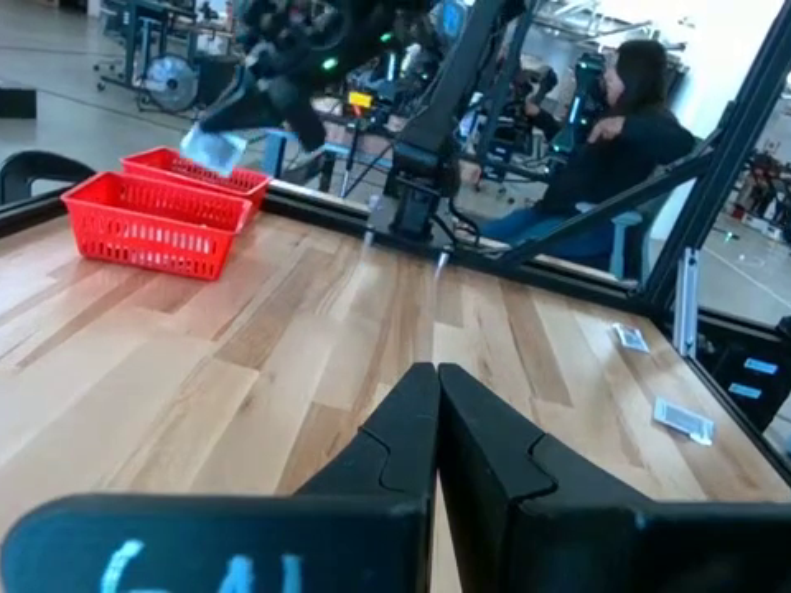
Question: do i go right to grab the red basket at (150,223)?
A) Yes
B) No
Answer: B

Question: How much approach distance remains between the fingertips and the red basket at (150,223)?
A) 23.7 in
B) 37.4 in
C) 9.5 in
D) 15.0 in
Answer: D

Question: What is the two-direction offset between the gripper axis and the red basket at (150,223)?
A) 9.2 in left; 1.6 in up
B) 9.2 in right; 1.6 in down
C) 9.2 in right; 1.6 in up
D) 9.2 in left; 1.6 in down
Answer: D

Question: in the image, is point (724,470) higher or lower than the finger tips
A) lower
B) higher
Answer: A

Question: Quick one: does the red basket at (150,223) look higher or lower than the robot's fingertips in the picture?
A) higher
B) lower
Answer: A

